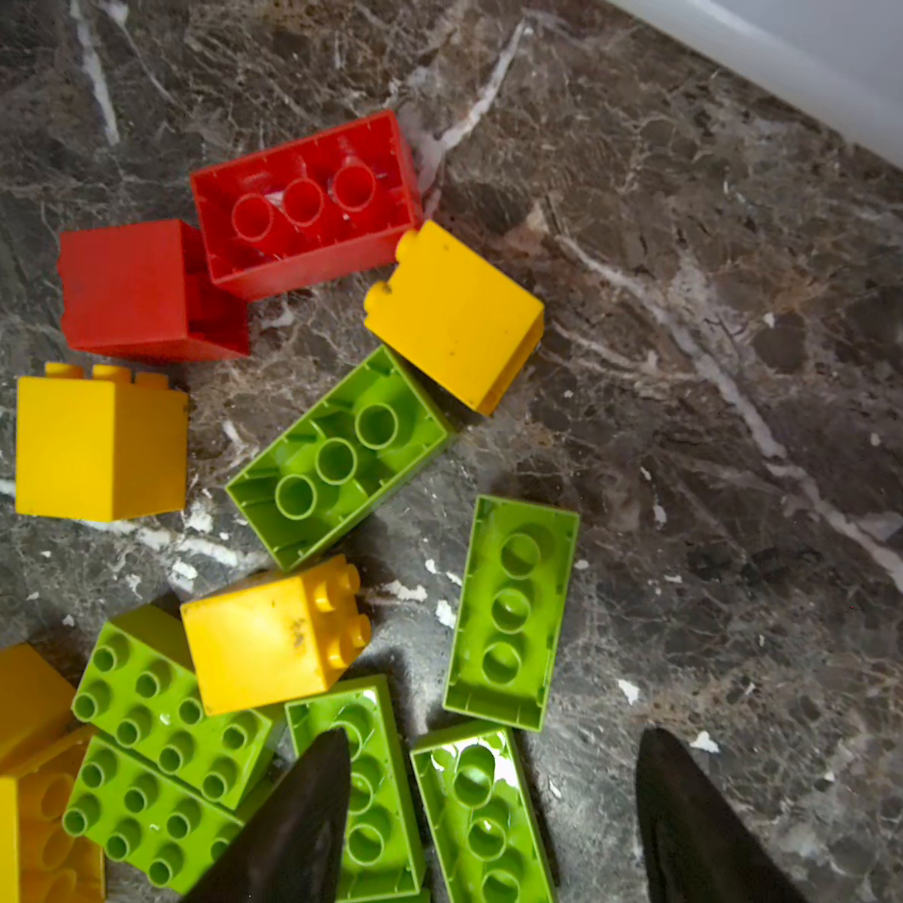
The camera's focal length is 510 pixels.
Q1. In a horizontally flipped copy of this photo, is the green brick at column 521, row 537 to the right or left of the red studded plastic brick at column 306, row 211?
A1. left

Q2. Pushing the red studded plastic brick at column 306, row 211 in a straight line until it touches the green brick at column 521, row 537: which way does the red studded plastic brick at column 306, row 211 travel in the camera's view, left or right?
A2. right

